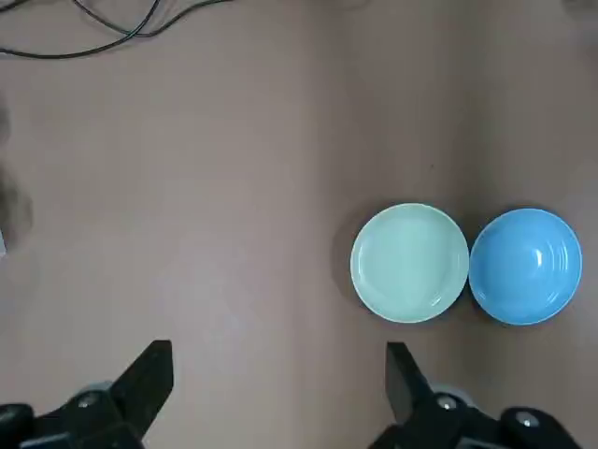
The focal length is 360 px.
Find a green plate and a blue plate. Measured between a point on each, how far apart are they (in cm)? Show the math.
Green plate: pixel (409, 254), depth ≈ 61.6 cm
Blue plate: pixel (526, 254), depth ≈ 62.2 cm
Offset across the image ≈ 20.5 cm
Depth offset = 62.2 - 61.6 = 0.6 cm
Total distance = sqrt(offset across the image^2 + depth offset^2) = sqrt(20.5^2 + 0.6^2) = 20.5 cm
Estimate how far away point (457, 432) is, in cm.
8.4
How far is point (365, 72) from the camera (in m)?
0.604
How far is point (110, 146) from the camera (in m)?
0.596
